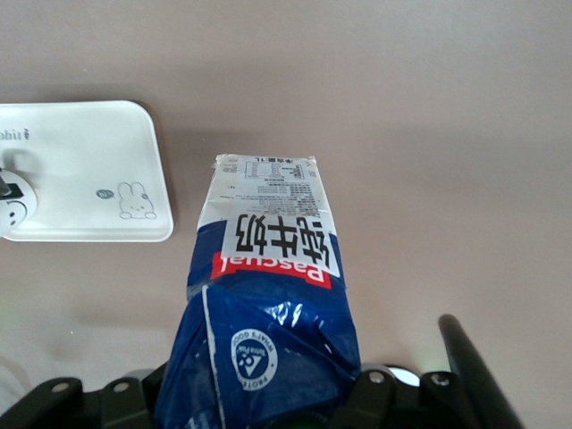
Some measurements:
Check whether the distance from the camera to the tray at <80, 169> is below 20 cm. No.
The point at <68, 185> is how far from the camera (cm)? 52.8 cm.
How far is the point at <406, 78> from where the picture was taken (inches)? 17.1 in.
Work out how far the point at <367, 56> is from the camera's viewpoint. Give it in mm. 424 mm.
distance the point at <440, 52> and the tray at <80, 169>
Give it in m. 0.521 m.
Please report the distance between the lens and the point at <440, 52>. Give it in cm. 41.7 cm.
